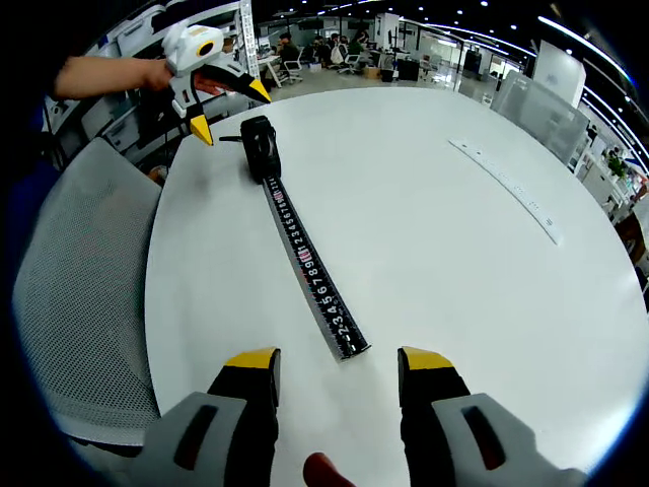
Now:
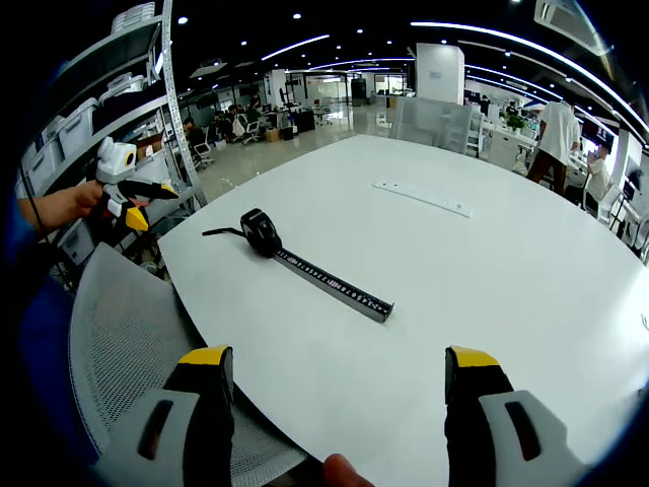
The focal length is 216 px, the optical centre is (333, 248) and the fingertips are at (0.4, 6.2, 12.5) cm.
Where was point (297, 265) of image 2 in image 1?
[279, 205]
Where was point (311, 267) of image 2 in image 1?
[293, 215]
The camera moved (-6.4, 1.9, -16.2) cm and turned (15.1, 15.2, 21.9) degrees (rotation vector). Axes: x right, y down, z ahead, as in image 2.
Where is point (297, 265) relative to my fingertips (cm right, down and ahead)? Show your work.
In image 1: (279, 205)
Lens distortion: small
Without the rotation = (279, 205) rotated by (-15.1, -15.2, -21.9) degrees = (211, 297)
Parallax in x = 211 - 297 = -86 px
Pixels from centre = 211 - 333 = -122 px
Depth = (focal length × move right - pixels from centre × move ahead) / parallax = (216 × (-6.4) - (-122) × (-16.2)) / (-86) = (-1382.4 - 1976.4) / (-86) = -3358.8 / (-86) = 39.1 cm
Right of the camera = (x - centre x) × depth / focal length = (297 - 333) × 39.1 / 216 = -6.5 cm
Down from the camera = (y - centre y) × depth / focal length = (265 - 248) × 39.1 / 216 = 3.1 cm
Offset = (right, down, depth) - fingertips = (-6.5, 3.1, 39.1) - (0.4, 6.2, 12.5) = (-6.9, -3.1, 26.6) cm
Between the fingers? no
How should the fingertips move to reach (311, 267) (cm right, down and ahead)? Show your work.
In image 1: (293, 215)
Lens distortion: small
Without the rotation = (293, 215) rotated by (-15.1, -15.2, -21.9) degrees = (231, 302)
Parallax in x = 231 - 311 = -80 px
Pixels from centre = 231 - 333 = -102 px
Depth = (focal length × move right - pixels from centre × move ahead) / parallax = (216 × (-6.4) - (-102) × (-16.2)) / (-80) = (-1382.4 - 1652.4) / (-80) = -3034.8 / (-80) = 37.9 cm
Right of the camera = (x - centre x) × depth / focal length = (311 - 333) × 37.9 / 216 = -3.9 cm
Down from the camera = (y - centre y) × depth / focal length = (267 - 248) × 37.9 / 216 = 3.3 cm
Offset = (right, down, depth) - fingertips = (-3.9, 3.3, 37.9) - (0.4, 6.2, 12.5) = (-4.3, -2.9, 25.4) cm
Between the fingers? no
